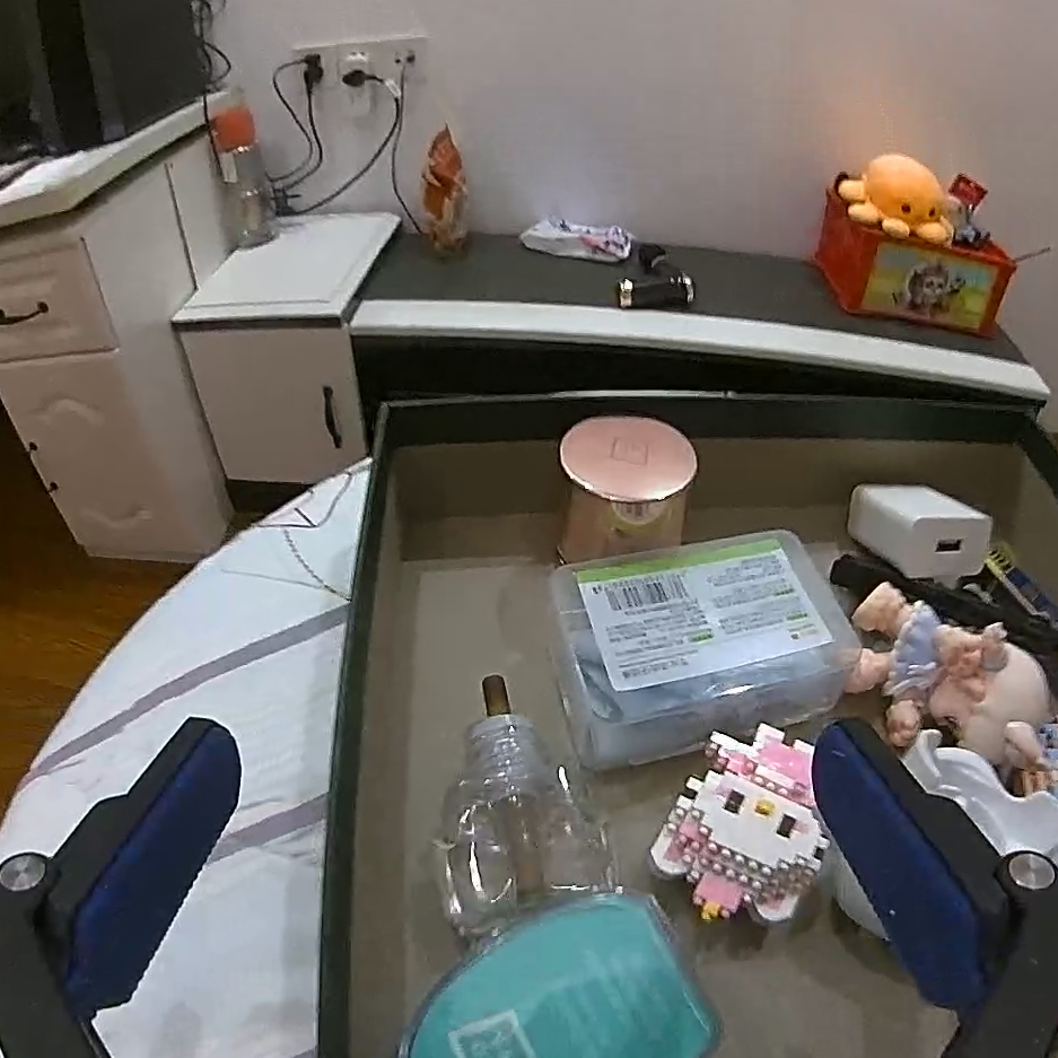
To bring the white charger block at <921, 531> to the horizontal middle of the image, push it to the left.
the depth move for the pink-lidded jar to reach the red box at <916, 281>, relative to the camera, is farther
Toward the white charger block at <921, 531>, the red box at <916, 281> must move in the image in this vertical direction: down.
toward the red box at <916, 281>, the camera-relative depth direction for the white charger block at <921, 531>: farther
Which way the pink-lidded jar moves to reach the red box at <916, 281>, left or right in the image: right.
